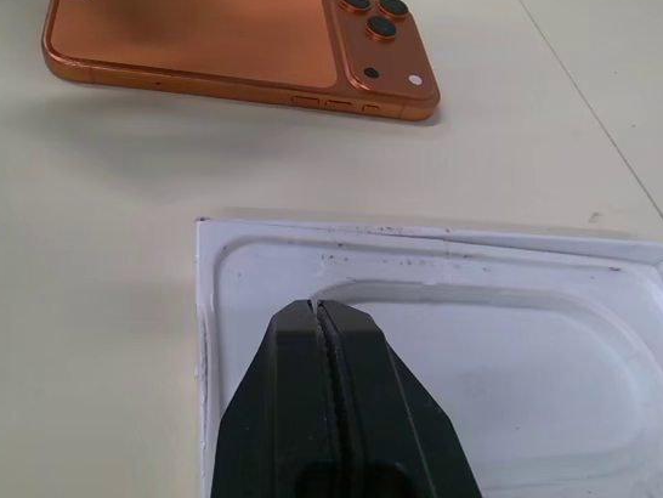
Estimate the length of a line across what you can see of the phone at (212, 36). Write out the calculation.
Real span ~ 16.0 cm
Edges: (48, 17), (428, 61)
Span in the image = sqrt((428 - 48)**2 + (61 - 17)**2) = 383 px
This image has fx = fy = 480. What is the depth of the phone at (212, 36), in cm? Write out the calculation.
Depth = focal length * real span / span in the image = 480 * 16.0 / 383 = 20.1 cm
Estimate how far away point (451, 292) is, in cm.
14.3
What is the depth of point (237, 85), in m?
0.184
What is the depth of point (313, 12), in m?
0.216
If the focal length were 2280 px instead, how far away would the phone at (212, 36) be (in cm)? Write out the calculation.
Depth = focal length * real span / span in the image = 2280 * 16.0 / 383 = 95.2 cm
